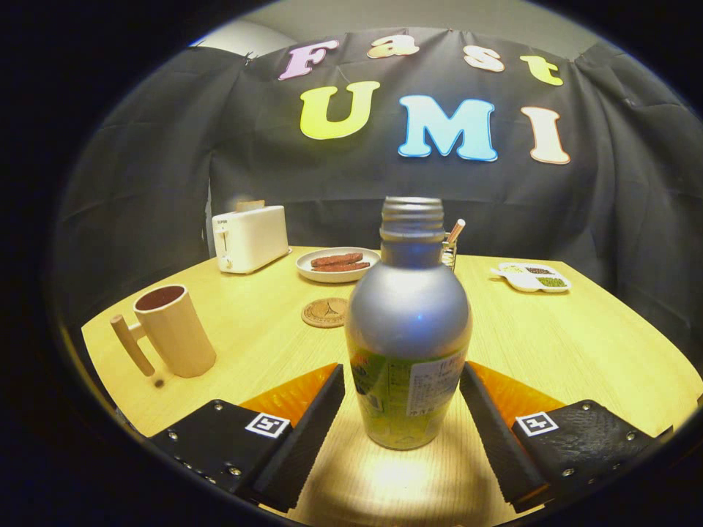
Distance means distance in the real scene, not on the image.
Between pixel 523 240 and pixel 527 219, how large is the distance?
8.3 centimetres

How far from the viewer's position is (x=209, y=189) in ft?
3.359

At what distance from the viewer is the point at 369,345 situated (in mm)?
93

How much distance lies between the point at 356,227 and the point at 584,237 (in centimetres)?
79.9

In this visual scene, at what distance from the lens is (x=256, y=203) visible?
65.8 centimetres

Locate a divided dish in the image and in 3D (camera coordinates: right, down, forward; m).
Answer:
(533, 278), at (0.360, 0.032, 0.379)

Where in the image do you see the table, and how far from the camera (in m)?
(573, 344), 0.187 m

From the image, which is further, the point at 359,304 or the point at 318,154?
the point at 318,154

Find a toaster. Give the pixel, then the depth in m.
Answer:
(250, 238), 0.552 m

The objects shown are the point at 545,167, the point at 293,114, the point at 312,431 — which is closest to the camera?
the point at 312,431

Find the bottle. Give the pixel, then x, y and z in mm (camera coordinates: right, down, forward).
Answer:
(408, 344), at (21, 35, 85)

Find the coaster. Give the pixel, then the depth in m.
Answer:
(324, 312), 0.349 m

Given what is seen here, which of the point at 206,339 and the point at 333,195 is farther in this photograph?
the point at 333,195

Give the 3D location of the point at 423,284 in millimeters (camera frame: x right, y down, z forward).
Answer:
(28, 9, 92)

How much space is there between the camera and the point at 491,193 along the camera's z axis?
625 mm

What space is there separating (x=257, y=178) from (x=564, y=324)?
111.4 cm

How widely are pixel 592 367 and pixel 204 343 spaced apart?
45.4 cm

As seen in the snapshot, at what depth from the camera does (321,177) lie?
814 millimetres

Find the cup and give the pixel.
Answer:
(173,333)

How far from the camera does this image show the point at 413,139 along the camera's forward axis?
66.8 centimetres

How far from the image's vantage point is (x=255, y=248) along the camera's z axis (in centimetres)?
57.4

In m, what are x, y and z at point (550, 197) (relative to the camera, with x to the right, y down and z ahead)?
(0.618, -0.259, 0.546)

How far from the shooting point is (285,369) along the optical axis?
0.238 meters
